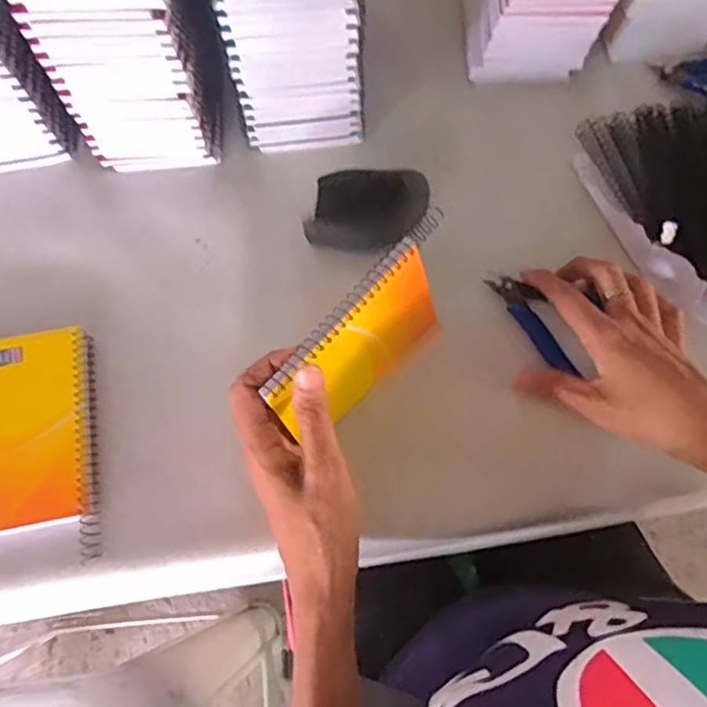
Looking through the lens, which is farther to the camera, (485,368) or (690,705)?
(485,368)

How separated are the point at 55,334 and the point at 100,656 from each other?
34.22 inches

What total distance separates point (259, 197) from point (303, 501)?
0.250 metres

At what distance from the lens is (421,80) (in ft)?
1.740

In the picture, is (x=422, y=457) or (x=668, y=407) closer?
(x=668, y=407)

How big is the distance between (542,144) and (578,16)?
93 millimetres

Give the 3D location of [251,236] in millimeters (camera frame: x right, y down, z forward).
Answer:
(-77, -89, 473)

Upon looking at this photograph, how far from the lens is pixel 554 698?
10.57 inches

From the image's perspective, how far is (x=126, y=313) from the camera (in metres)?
0.454

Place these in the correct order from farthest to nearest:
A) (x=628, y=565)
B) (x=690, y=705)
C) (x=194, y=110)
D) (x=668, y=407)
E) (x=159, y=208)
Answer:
(x=628, y=565) → (x=159, y=208) → (x=194, y=110) → (x=668, y=407) → (x=690, y=705)

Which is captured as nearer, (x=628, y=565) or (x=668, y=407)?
(x=668, y=407)

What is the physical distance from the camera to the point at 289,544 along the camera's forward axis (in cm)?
34.7

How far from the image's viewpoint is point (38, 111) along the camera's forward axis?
0.450 meters

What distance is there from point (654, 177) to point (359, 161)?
0.228 meters

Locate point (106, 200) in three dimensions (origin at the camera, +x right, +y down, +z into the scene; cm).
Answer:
(-19.4, -12.1, 49.0)

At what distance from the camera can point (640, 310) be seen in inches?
15.53

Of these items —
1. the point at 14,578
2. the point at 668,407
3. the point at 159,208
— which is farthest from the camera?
the point at 159,208

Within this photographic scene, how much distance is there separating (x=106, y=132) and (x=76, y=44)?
0.264 ft

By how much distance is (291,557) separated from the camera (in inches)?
13.75

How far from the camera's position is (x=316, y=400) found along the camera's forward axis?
348 millimetres

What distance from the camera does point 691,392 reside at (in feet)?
1.149

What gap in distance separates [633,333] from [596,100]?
0.744 feet

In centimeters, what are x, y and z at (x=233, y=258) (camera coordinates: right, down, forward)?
(-8.9, -7.1, 46.7)
